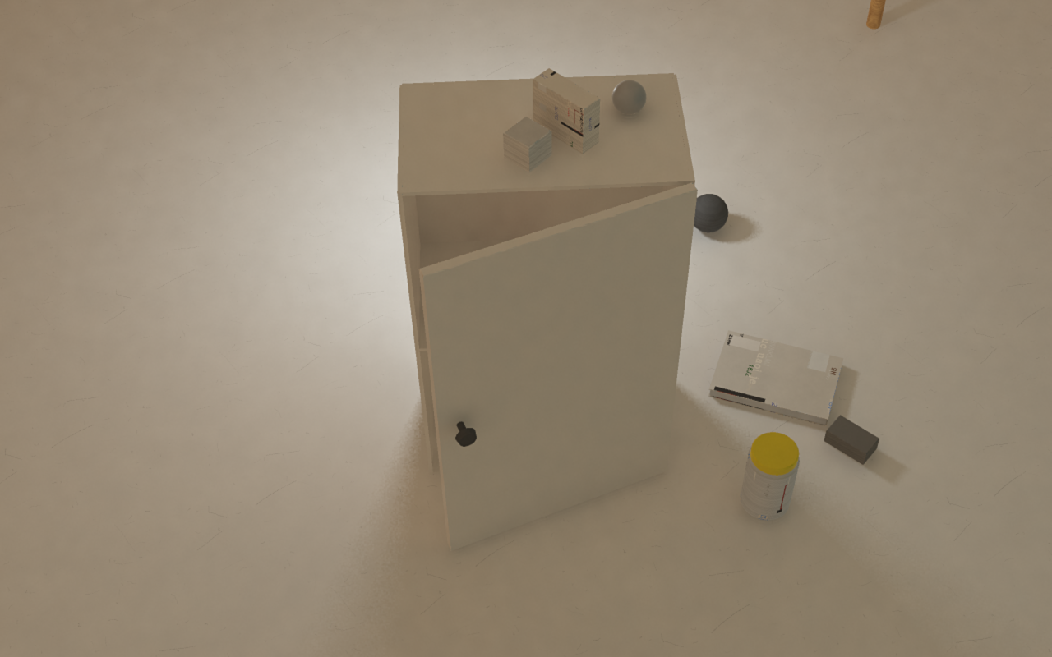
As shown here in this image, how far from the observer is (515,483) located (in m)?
1.946

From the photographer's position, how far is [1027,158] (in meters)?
2.529

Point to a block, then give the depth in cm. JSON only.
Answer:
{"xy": [851, 439], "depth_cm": 209.2}

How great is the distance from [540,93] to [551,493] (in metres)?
0.612

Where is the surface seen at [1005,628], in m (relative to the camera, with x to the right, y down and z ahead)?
(0.657, 0.412, 1.916)

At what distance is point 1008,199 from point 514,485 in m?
1.098

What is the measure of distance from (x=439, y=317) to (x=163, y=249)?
94.9 centimetres

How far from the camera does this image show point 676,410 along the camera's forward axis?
216.8cm

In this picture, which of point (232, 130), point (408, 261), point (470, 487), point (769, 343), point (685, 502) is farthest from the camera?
point (232, 130)

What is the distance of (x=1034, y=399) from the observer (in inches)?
85.52

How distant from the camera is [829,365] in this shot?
2200mm

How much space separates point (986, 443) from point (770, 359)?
13.69 inches

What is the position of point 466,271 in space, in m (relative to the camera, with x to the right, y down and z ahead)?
(-0.068, -0.065, 1.588)

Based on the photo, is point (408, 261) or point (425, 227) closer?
point (408, 261)

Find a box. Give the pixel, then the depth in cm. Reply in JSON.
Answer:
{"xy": [566, 110], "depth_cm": 166.4}

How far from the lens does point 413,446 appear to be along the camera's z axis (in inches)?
83.85

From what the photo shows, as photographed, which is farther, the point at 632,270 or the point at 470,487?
the point at 470,487

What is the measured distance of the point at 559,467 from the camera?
1.963 meters

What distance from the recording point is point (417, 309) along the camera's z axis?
1858 millimetres
